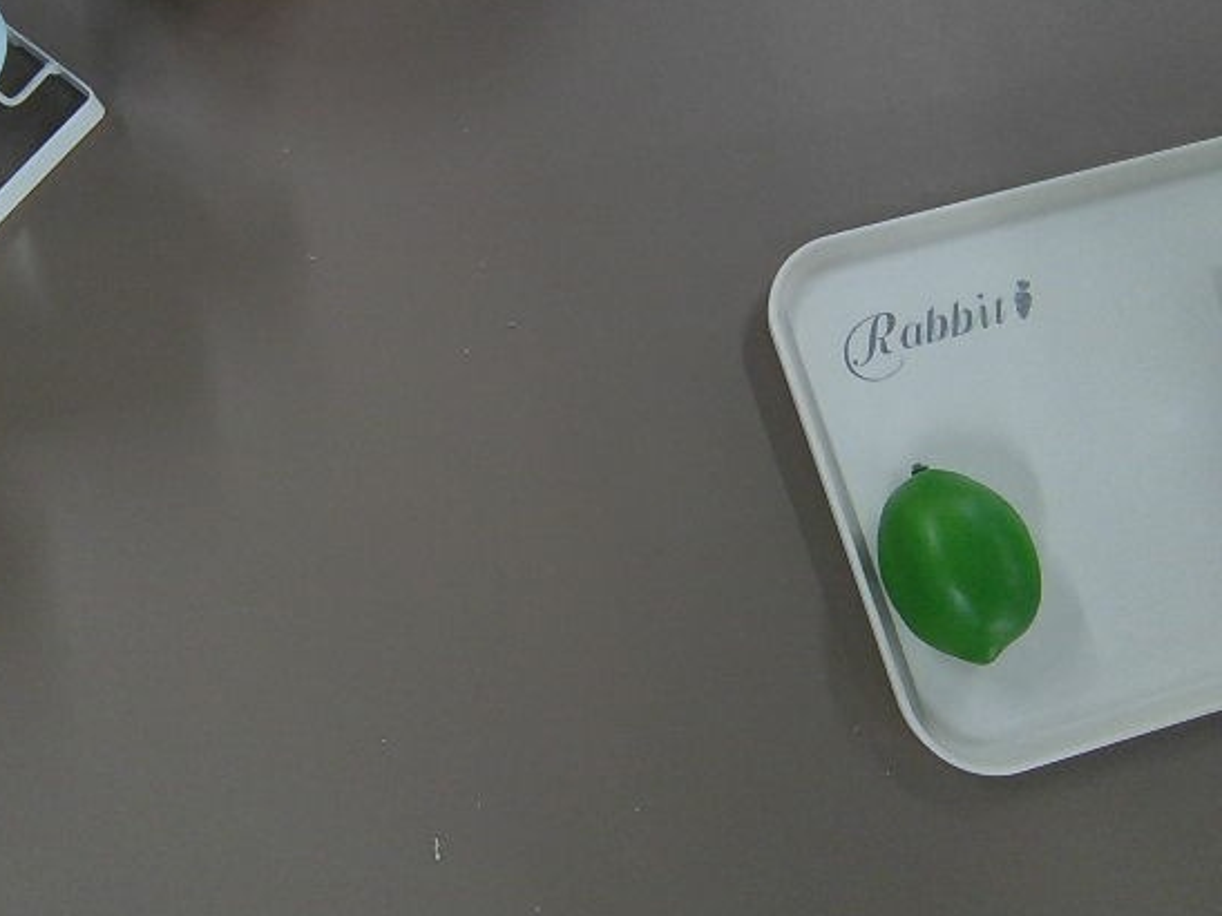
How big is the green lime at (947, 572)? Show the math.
Physical size ≈ 5.7 cm
Endpoints: (903, 618), (1013, 507)
Size in pixels = √((1013 - 903)² + (618 - 507)²) = 156 px
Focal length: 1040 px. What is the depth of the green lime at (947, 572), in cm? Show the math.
Depth = focal length · physical size / size in pixels = 1040 · 5.7 / 156 = 38.0 cm
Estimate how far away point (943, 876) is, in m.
0.389
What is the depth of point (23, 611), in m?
0.409
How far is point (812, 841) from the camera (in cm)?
39.1
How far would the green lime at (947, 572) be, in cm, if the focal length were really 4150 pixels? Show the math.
Depth = focal length · physical size / size in pixels = 4150 · 5.7 / 156 = 151.6 cm
